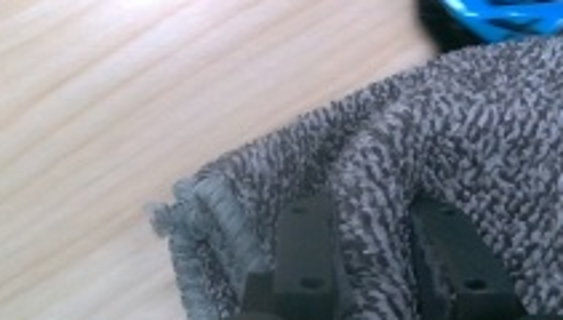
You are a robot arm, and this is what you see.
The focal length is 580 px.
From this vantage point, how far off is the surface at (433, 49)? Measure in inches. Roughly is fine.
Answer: 7in.
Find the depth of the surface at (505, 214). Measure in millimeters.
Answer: 92mm.
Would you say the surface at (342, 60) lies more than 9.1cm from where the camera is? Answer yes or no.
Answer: Yes.
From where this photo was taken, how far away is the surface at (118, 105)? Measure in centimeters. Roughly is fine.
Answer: 16cm.
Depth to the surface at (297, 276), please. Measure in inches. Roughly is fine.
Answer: 3in.
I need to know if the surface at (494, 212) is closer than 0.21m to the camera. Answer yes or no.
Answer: Yes.
